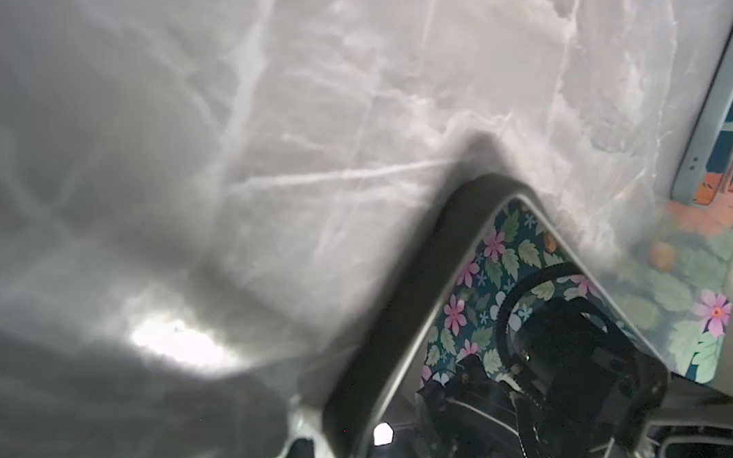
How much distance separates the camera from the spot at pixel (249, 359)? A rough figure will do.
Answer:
8 centimetres.
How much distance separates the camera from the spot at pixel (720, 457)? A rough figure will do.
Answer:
18 centimetres.
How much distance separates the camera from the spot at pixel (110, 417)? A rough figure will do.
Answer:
7 centimetres.
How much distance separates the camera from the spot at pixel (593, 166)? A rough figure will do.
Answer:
17 centimetres.
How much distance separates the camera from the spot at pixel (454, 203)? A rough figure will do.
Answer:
11 centimetres.
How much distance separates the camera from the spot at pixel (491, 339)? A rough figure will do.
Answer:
12 centimetres.
